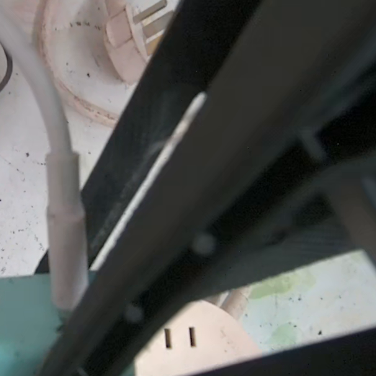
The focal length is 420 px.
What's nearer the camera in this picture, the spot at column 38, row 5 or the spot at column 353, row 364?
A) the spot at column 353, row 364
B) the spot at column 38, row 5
A)
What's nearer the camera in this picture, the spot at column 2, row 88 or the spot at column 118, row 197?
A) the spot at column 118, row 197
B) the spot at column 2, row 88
A)
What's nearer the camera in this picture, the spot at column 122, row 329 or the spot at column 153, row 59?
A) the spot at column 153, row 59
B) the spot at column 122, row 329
B)
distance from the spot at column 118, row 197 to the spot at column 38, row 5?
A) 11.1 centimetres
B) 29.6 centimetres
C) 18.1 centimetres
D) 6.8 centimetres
C)
